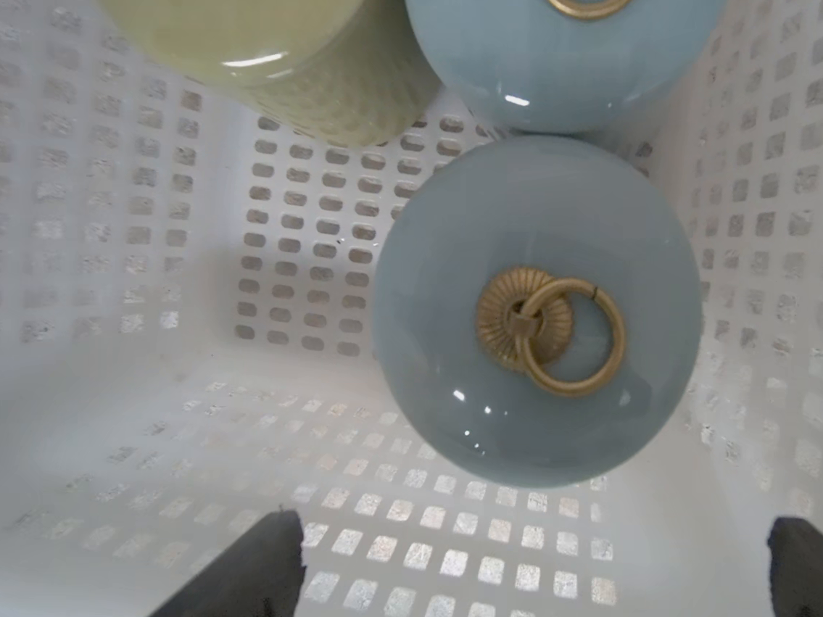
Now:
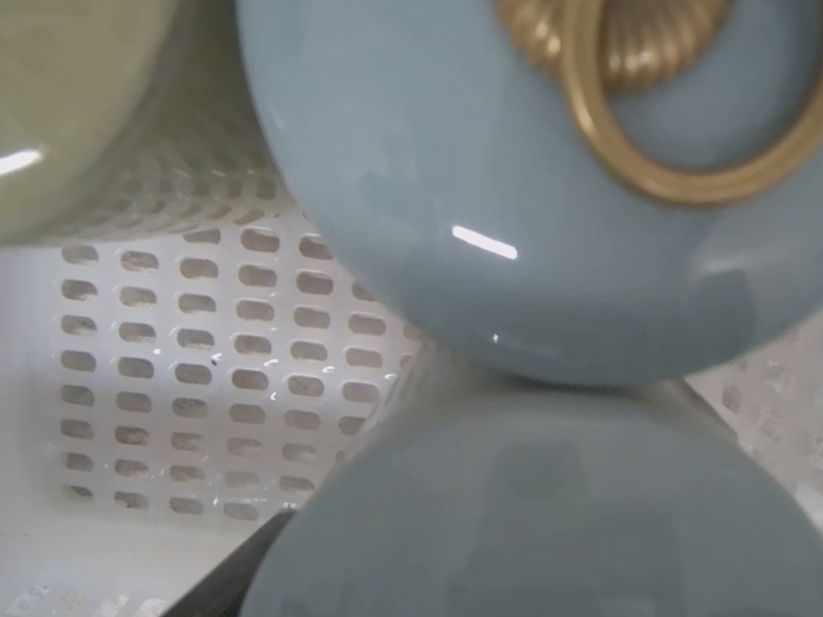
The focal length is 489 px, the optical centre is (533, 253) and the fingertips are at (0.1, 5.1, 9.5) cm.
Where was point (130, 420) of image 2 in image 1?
[282, 281]
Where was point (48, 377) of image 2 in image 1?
[235, 250]
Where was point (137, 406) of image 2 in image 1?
[288, 271]
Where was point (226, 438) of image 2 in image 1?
[342, 295]
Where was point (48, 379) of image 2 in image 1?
[234, 251]
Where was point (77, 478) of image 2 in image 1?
[245, 320]
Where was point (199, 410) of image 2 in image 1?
[326, 275]
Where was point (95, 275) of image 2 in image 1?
[271, 184]
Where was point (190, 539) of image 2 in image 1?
[313, 366]
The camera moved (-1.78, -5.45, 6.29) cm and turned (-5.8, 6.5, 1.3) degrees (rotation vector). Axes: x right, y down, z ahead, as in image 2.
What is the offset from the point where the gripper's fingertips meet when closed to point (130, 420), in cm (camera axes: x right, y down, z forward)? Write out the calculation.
Match in image 1: (282, 281)
Lens distortion: small
Without the rotation = (282, 281) rotated by (5.8, -6.5, -1.3) degrees = (208, 238)
Parallax in y = 238 - 420 = -182 px
Pixels from centre = 238 - 253 = -15 px
Depth = (focal length · move down - pixels from centre · move ahead) / parallax = (489 · (-5.45) - (-15) · 6.29) / (-182) = (-2665.05 - (-94.35)) / (-182) = -2570.7 / (-182) = 14.1 cm
Right of the camera ≈ -11.6 cm
Down from the camera ≈ 4.5 cm
From the fingertips = (right, down, depth) - fingertips = (-11.6, 4.5, 14.1) - (0.1, 5.1, 9.5) = (-11.7, -0.6, 4.6) cm
Between the fingers? no
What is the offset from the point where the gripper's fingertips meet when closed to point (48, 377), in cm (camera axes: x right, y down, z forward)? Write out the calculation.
Match in image 1: (235, 250)
Lens distortion: small
Without the rotation = (235, 250) rotated by (5.8, -6.5, -1.3) degrees = (150, 206)
Parallax in y = 206 - 377 = -171 px
Pixels from centre = 206 - 253 = -47 px
Depth = (focal length · move down - pixels from centre · move ahead) / parallax = (489 · (-5.45) - (-47) · 6.29) / (-171) = (-2665.05 - (-295.63)) / (-171) = -2369.42 / (-171) = 13.9 cm
Right of the camera ≈ -13.8 cm
Down from the camera ≈ 3.2 cm
From the fingertips = (right, down, depth) - fingertips = (-13.8, 3.2, 13.9) - (0.1, 5.1, 9.5) = (-13.9, -1.9, 4.4) cm
Between the fingers? no
